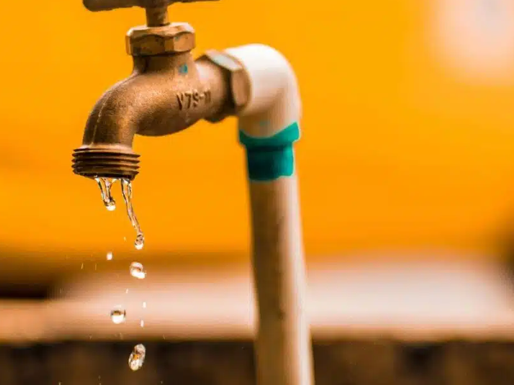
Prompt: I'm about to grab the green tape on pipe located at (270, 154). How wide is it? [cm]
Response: Something like 2.8 centimeters.

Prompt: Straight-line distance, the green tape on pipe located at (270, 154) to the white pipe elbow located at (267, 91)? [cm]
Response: ~2.9 centimeters

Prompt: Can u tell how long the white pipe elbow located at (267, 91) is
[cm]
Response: I'd guess 4.0 centimeters.

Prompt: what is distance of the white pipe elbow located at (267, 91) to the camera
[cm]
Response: Looks like 63.6 centimeters.

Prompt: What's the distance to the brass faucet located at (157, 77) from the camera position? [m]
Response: The brass faucet located at (157, 77) sits about 0.585 meters away.

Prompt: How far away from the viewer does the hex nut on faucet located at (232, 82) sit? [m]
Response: Looks like 0.616 meters.

